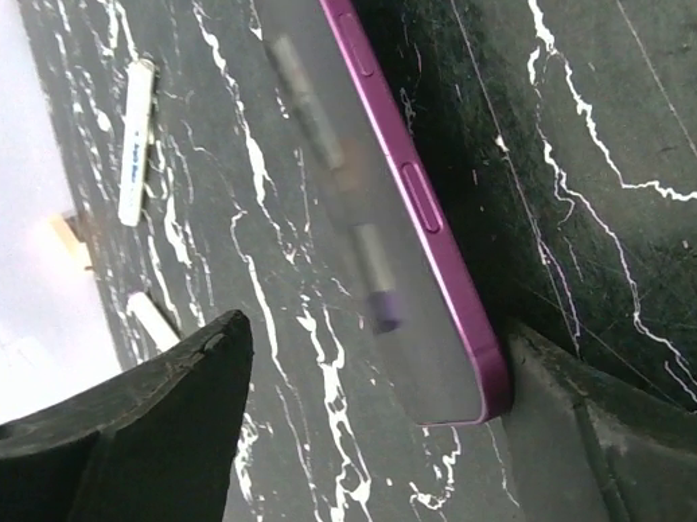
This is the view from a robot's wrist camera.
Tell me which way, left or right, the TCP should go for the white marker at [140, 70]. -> left
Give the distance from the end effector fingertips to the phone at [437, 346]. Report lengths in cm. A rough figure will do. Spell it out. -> two centimetres
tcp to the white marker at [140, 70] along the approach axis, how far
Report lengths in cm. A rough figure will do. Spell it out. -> twenty centimetres
